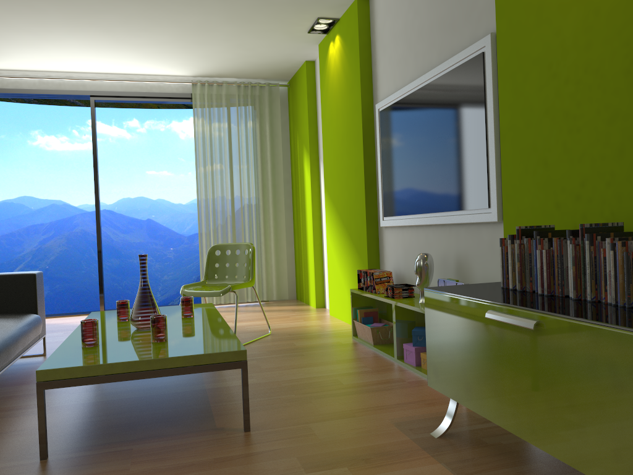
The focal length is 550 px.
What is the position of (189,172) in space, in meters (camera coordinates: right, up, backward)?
(-2.86, 1.46, -12.36)

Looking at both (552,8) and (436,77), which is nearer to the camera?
(552,8)

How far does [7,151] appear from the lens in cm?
1106

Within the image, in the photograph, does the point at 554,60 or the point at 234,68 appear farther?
the point at 234,68

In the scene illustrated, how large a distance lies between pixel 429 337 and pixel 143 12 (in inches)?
142

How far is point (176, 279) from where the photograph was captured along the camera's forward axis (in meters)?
12.3

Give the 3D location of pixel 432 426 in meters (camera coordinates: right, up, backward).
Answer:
(0.48, -0.79, -2.28)

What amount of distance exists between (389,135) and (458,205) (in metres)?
1.08

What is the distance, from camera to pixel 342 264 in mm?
4906

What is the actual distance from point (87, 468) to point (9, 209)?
10626 millimetres

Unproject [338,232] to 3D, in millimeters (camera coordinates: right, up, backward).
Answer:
(200, 48, -4984)

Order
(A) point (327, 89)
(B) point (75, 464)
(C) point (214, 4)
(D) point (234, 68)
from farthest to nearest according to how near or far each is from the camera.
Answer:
(D) point (234, 68) → (A) point (327, 89) → (C) point (214, 4) → (B) point (75, 464)

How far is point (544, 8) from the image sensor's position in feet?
7.33

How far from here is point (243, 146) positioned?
6397 millimetres

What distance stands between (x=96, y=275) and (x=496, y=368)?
448 inches

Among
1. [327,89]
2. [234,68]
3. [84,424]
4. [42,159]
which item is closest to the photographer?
[84,424]

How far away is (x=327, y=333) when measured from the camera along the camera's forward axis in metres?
4.44

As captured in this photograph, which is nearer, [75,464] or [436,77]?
[75,464]

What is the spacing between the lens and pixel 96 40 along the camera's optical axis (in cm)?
497

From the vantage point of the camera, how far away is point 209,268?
15.0 ft

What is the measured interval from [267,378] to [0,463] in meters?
1.40

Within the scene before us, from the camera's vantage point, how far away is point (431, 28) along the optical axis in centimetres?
335

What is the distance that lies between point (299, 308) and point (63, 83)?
11.7ft
